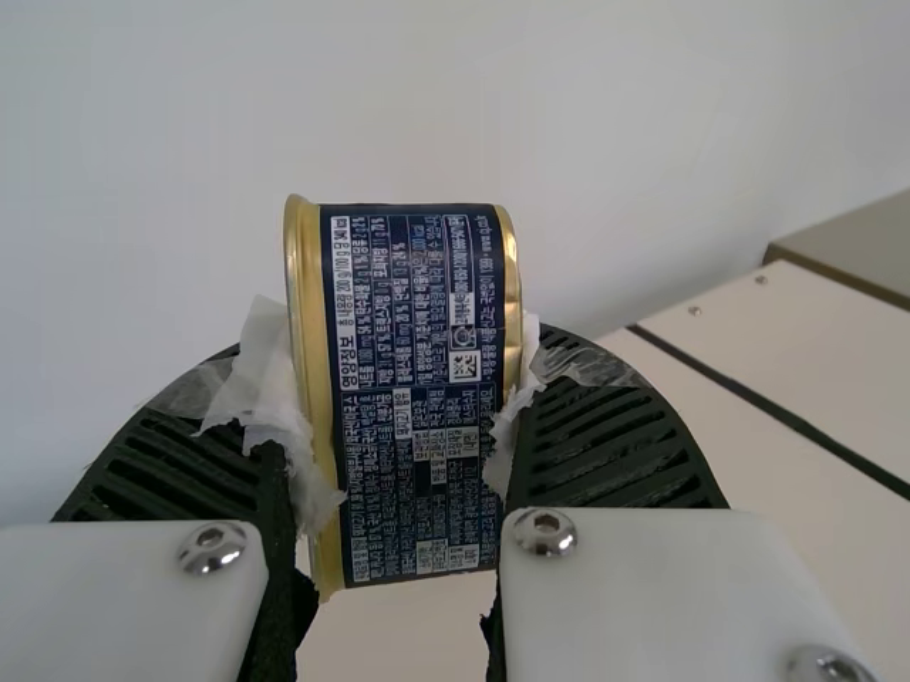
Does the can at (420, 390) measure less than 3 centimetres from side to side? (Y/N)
N
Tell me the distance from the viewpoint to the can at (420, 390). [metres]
0.108 metres
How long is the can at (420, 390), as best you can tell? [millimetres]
77 millimetres
